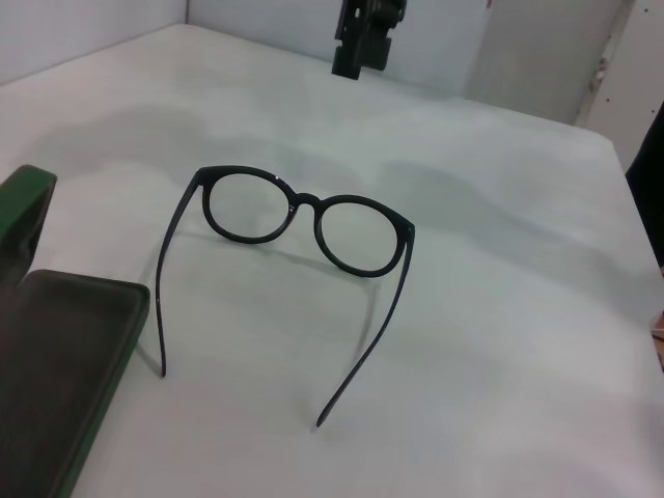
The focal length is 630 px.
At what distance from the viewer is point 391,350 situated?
0.36 metres

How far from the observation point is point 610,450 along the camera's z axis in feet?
1.07

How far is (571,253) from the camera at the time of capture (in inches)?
19.98

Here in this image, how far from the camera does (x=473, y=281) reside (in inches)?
17.41

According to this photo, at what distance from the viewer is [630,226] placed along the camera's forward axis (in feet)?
1.88

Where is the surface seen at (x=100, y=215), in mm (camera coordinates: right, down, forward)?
(-150, -24, 423)

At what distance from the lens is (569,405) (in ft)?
1.15

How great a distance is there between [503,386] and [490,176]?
0.30 metres

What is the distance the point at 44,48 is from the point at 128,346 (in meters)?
0.41

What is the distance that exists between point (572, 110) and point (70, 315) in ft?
5.83

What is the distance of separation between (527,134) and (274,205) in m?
0.39

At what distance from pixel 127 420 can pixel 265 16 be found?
66.9cm

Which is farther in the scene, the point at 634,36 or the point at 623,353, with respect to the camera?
the point at 634,36

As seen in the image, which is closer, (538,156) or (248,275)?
(248,275)

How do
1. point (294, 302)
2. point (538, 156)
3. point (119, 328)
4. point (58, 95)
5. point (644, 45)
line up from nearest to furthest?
point (119, 328)
point (294, 302)
point (58, 95)
point (538, 156)
point (644, 45)

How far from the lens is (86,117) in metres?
0.55

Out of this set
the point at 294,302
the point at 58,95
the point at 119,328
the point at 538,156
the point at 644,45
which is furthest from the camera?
the point at 644,45

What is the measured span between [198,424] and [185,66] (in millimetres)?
516

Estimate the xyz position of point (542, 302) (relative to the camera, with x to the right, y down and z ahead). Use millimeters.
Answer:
(149, 35, 437)

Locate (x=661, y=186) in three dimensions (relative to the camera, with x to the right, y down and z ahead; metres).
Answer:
(0.562, -0.110, 1.067)

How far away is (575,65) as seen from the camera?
1.77 m

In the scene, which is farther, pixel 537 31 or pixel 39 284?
pixel 537 31

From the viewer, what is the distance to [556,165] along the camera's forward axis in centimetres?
67.1
